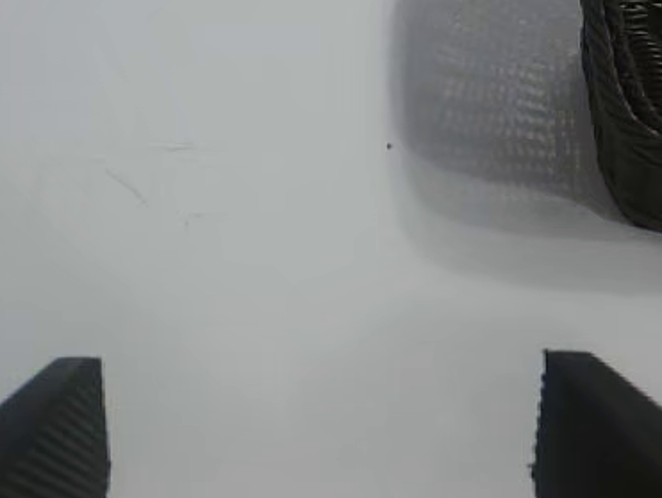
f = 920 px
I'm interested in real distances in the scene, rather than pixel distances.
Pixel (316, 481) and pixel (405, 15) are 27.8 centimeters apart.
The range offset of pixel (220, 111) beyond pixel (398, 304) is 6.5 centimeters.
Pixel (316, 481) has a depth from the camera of 35.9 centimeters.
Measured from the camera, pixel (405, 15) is 51.9 centimeters away.
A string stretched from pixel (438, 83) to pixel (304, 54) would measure 7.5 centimeters.
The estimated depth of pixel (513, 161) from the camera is 45.7 centimeters.
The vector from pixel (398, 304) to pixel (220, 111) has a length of 14.4 centimeters.
